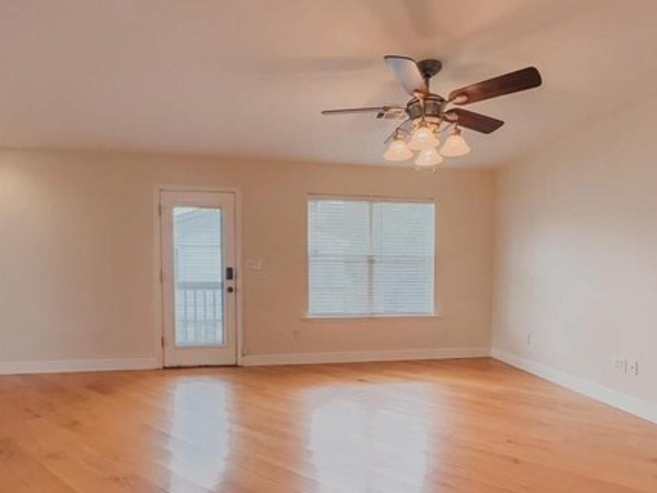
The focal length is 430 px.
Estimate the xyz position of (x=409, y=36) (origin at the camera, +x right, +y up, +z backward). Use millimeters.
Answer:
(441, 1113, -2426)

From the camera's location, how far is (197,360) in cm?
487

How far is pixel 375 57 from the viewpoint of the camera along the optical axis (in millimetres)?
2672

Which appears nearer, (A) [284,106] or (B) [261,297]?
(A) [284,106]

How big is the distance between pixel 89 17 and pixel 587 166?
3.89 meters

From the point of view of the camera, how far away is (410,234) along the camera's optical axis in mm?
5418

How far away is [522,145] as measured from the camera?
4.45 meters

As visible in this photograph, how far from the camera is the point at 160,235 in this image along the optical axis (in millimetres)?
4915

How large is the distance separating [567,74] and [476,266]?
292 centimetres

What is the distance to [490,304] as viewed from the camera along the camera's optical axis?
17.8ft

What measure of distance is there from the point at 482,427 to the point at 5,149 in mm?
5351

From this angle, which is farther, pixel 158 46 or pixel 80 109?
pixel 80 109

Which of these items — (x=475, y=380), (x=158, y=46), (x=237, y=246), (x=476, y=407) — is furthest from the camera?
(x=237, y=246)

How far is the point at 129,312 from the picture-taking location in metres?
4.80

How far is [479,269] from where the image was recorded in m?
5.43

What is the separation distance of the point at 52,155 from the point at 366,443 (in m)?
4.42

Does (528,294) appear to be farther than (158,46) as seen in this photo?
Yes

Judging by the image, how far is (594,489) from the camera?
2.09 m

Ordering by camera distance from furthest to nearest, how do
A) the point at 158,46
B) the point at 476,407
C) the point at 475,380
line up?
the point at 475,380, the point at 476,407, the point at 158,46

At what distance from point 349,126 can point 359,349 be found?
265 centimetres

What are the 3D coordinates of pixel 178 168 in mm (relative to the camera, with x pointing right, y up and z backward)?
(-1663, 841, -4983)

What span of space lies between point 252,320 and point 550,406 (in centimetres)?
321

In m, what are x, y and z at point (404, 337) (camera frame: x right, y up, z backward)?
(0.96, -1.16, -5.26)
